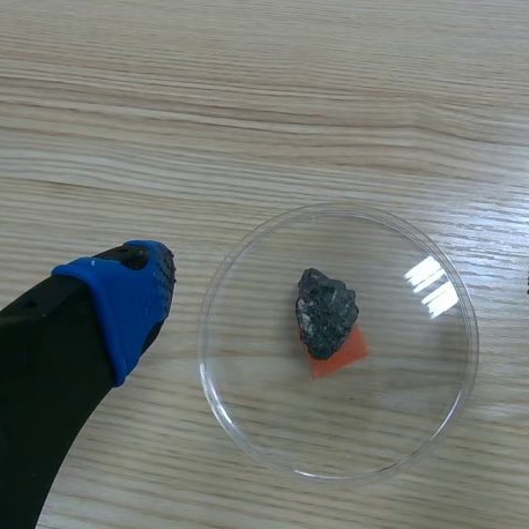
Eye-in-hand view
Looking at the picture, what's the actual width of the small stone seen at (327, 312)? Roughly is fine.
2 cm
